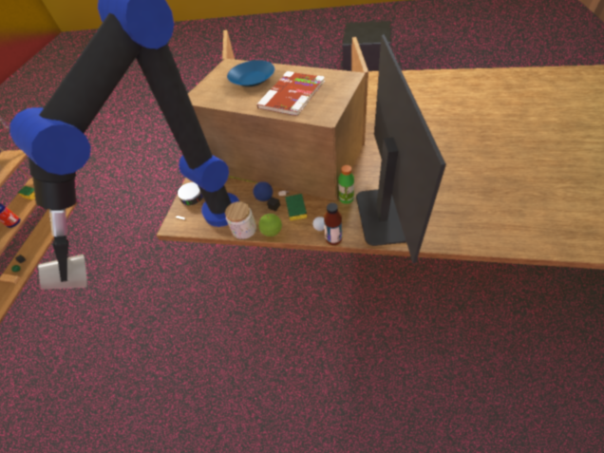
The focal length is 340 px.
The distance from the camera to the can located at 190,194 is 1156 mm.
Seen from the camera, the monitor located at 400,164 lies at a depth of 819 mm.
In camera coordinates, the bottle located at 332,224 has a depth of 926 mm.
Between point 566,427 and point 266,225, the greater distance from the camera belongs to point 566,427.
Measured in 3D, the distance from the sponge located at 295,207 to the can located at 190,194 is 377 mm.
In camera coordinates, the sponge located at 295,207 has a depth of 1080 mm.
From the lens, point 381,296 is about 1529 mm away.
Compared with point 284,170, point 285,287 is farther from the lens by 514 mm.
